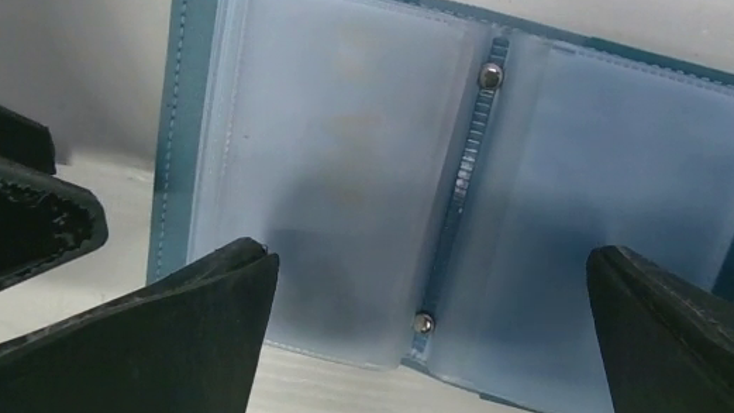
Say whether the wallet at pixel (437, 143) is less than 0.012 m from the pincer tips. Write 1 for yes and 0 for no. 0
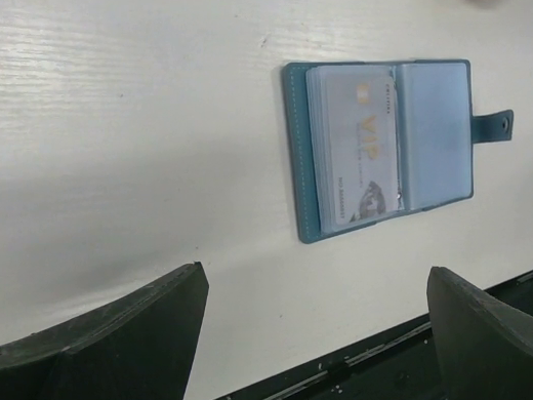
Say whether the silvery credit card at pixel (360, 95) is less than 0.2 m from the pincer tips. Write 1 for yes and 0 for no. 1
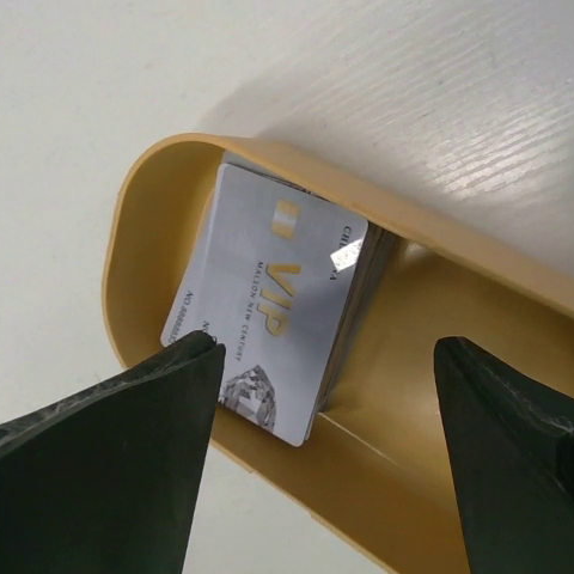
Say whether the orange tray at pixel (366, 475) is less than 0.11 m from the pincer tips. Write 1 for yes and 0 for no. 1
